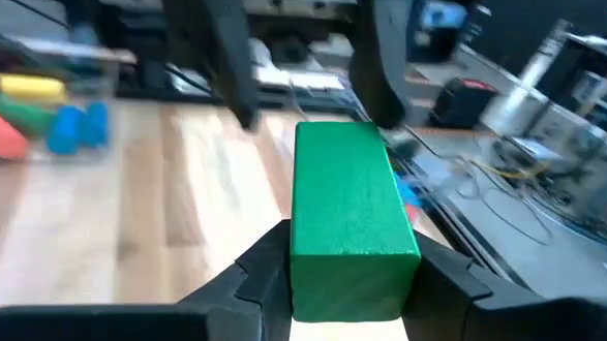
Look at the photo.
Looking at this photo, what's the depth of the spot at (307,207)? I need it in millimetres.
87 millimetres.
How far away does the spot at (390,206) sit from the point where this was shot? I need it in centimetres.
Maybe 8.6 centimetres.
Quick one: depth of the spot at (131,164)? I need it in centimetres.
That's 41.8 centimetres.
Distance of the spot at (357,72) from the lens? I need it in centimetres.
Somewhere near 14.8 centimetres.
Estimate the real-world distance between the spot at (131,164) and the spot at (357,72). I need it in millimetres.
Around 360 millimetres, point to point.
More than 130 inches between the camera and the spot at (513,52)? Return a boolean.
True
